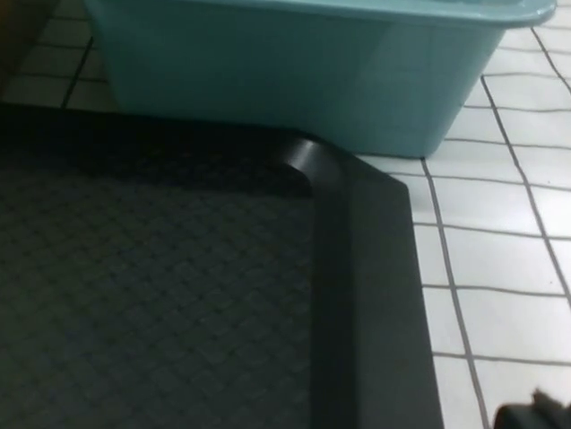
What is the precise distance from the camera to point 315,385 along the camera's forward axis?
0.285 meters

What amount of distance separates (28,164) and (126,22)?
8.4cm

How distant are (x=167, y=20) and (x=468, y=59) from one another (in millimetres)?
133

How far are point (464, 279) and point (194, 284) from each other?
0.113 meters

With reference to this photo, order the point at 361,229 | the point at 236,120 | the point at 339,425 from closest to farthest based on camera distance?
1. the point at 339,425
2. the point at 361,229
3. the point at 236,120

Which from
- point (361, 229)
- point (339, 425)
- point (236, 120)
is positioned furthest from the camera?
point (236, 120)

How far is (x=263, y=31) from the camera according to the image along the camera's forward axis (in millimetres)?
359

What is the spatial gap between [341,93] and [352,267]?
112 mm

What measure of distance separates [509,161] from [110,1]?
0.211 meters

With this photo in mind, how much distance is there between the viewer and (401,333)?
0.904ft

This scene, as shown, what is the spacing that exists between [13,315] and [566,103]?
33.0cm

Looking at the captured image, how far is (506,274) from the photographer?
0.348 metres

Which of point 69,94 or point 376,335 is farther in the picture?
point 69,94

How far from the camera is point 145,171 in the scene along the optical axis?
1.273 ft

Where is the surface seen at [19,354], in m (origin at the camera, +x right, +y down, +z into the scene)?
(-0.096, 0.050, 0.288)

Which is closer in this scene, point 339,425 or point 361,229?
point 339,425

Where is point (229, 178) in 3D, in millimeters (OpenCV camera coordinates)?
(-27, -17, 389)

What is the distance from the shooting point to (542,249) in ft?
1.189

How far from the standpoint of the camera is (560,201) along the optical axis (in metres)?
0.394

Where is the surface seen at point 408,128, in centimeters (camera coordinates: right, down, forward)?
(6.0, -4.2, 40.1)

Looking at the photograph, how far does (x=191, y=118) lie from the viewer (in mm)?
410

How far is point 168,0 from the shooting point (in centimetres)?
34.9

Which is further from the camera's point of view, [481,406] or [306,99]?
[306,99]
